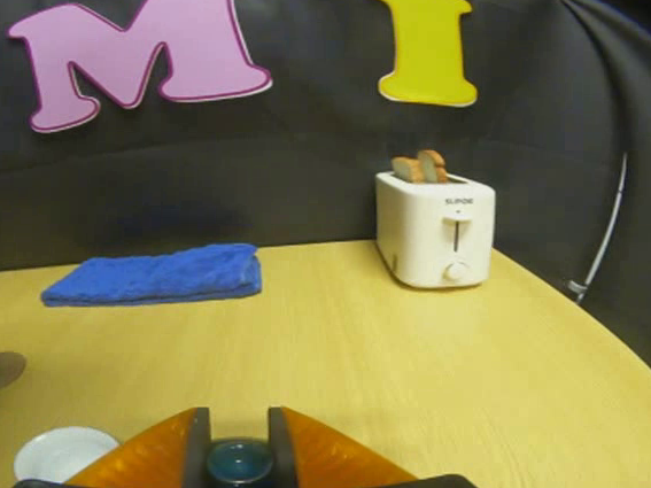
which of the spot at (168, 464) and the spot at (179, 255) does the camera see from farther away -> The spot at (179, 255).
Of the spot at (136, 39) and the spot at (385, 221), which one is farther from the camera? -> The spot at (385, 221).
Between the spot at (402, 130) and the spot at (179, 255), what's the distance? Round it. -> Approximately 45 cm.
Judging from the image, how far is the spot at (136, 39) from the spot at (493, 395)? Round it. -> Approximately 65 cm.
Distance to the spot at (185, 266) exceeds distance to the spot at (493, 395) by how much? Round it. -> Approximately 27 cm.
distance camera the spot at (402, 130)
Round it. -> Approximately 57 cm.
